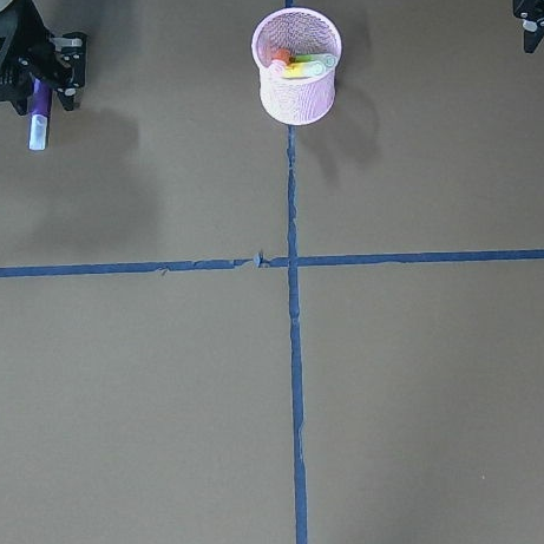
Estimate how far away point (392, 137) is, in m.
0.894
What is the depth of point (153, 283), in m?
0.818
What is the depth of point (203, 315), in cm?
81.0
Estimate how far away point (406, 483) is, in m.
0.752
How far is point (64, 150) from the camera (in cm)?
87.5
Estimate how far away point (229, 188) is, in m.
0.865
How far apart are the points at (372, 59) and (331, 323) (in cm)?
30.8
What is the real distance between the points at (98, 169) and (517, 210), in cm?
44.9
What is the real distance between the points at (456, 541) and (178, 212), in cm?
41.4
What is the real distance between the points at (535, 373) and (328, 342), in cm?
20.5
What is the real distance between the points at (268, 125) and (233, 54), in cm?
10.1
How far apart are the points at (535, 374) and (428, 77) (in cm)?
34.4
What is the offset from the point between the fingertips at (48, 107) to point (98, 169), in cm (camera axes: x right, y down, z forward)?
5.9, 6.7, -1.6
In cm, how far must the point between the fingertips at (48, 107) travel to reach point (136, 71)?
10.2
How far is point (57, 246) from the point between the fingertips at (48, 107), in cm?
15.8
